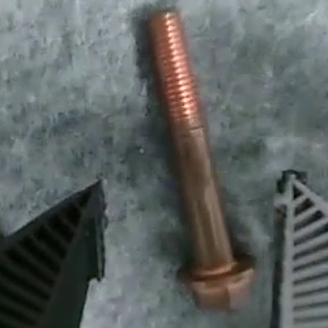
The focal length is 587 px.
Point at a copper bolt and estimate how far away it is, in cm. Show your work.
Location: (195, 164)
Edge pixels: (149, 35), (230, 308)
Size in the image = √((230 - 149)² + (308 - 35)²) = 285 px
True size ≈ 7.0 cm
Depth = focal length · true size / size in the image = 587 · 7.0 / 285 = 14.4 cm
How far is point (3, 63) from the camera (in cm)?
14.9
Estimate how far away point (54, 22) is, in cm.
14.9
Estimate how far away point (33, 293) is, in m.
0.100
